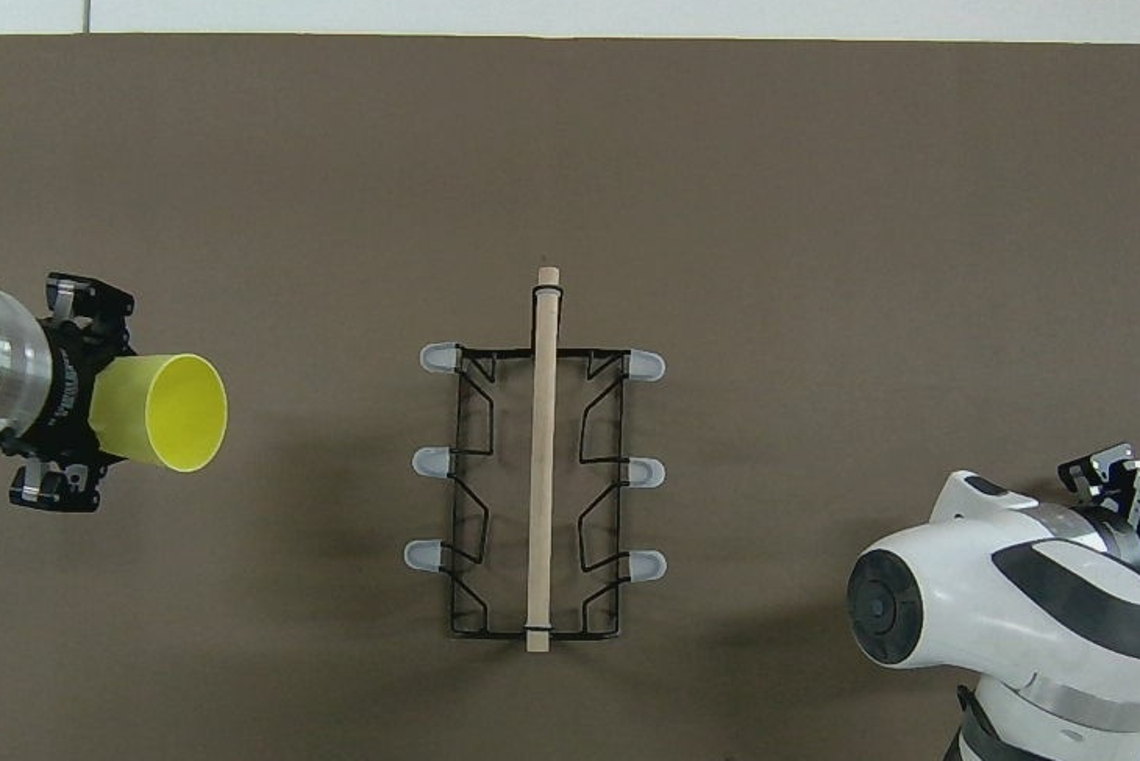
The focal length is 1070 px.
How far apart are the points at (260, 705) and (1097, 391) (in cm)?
71.9
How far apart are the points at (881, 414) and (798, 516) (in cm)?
10.8
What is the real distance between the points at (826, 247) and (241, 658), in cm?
57.9
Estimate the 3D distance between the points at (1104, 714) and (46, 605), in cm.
74.1
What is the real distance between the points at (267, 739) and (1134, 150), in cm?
85.4
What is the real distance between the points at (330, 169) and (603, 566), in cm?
39.8
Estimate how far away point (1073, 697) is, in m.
0.580
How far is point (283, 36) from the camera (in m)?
0.895
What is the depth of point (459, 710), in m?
0.840
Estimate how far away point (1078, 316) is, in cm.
87.6
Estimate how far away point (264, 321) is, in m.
0.876
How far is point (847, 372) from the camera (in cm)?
87.3
